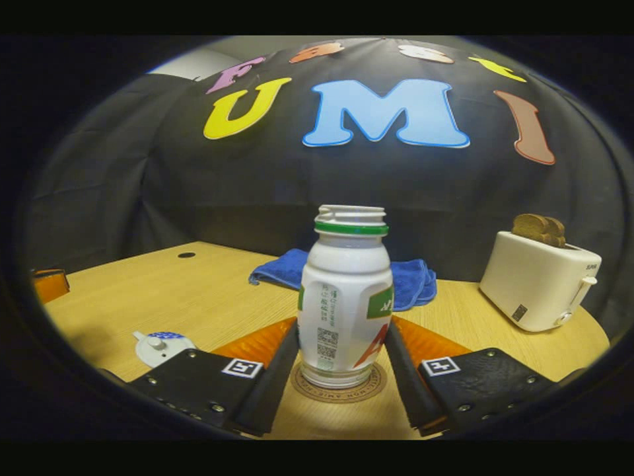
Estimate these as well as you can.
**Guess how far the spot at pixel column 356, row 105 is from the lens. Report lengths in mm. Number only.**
404

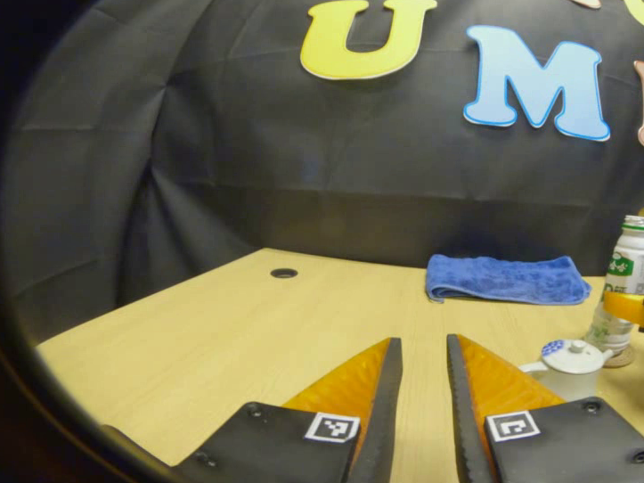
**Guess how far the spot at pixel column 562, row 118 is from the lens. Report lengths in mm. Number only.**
400

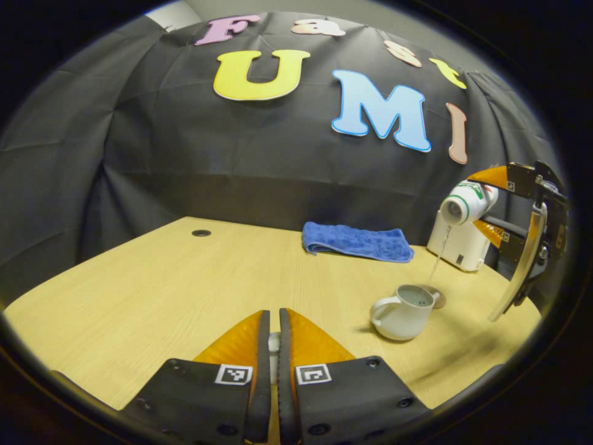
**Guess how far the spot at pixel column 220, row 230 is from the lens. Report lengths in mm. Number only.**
583

